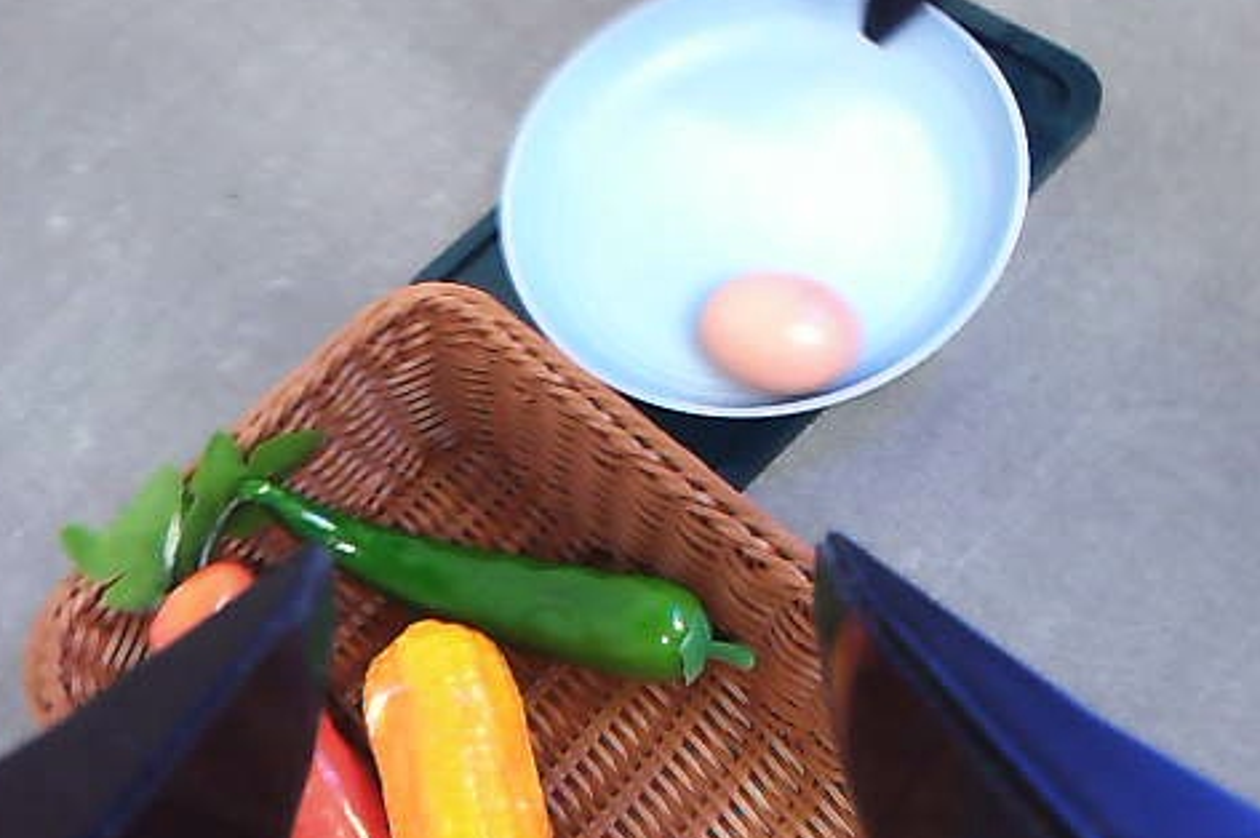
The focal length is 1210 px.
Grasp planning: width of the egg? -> 59 mm.
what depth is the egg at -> 441 mm.
